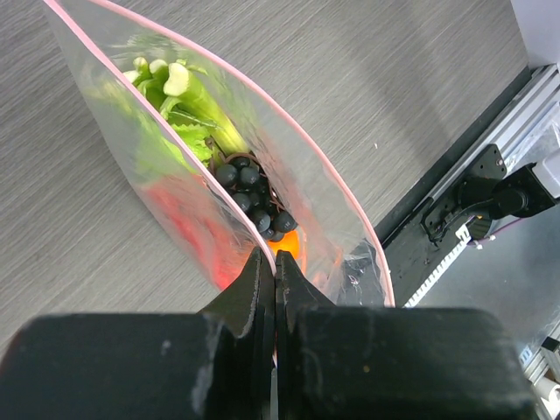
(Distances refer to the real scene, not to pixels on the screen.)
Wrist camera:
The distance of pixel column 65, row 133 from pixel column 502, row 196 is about 0.55 m.
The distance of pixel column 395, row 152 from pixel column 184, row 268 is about 0.34 m.
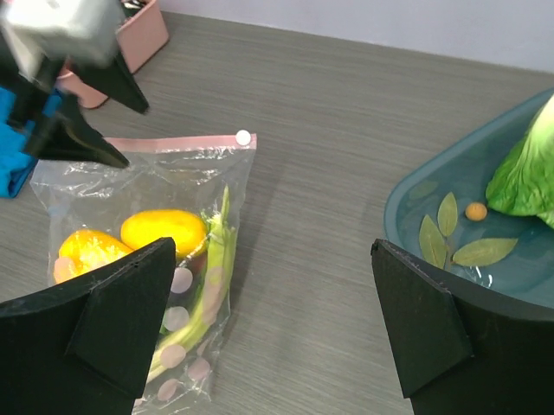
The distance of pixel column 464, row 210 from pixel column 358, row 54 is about 0.33 m.
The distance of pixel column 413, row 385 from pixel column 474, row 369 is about 0.04 m.
